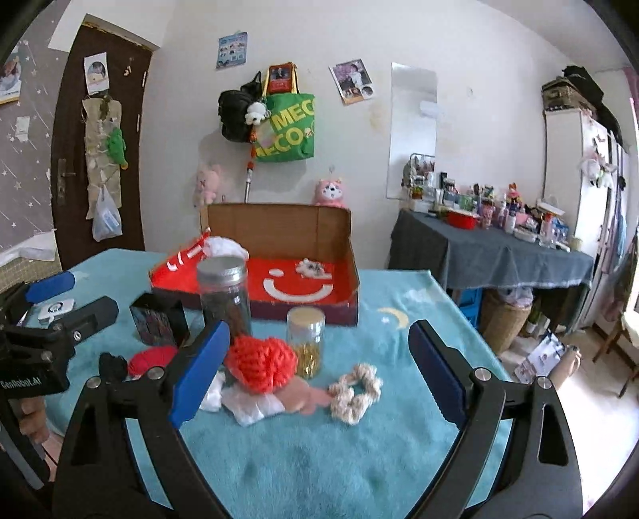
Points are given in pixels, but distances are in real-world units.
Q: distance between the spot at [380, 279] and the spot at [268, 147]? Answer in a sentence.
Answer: Measured in 3D, the distance from the spot at [380, 279] to the spot at [268, 147] is 97.3 centimetres.
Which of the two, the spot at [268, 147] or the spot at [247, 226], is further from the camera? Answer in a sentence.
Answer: Comparing how far the spot at [268, 147] and the spot at [247, 226] are from the camera, the farther is the spot at [268, 147].
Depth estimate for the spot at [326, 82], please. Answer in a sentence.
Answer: From where the picture was taken, the spot at [326, 82] is about 120.0 centimetres away.
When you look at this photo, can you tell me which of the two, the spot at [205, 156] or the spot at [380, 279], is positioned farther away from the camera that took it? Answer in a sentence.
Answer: Between the spot at [205, 156] and the spot at [380, 279], the one lying at greater depth is the spot at [205, 156].
